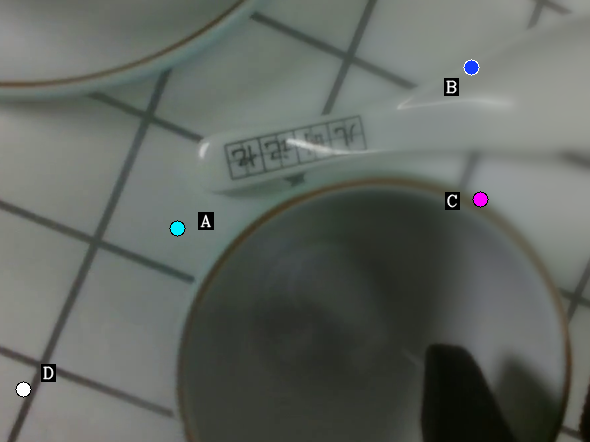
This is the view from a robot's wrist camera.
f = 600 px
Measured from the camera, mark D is 18.1 centimeters away.
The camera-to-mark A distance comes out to 18.2 centimeters.
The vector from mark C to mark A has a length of 9.0 centimeters.
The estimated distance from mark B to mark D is 16.3 centimeters.
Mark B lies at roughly 17.8 centimeters from the camera.
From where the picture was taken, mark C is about 17.4 centimeters away.
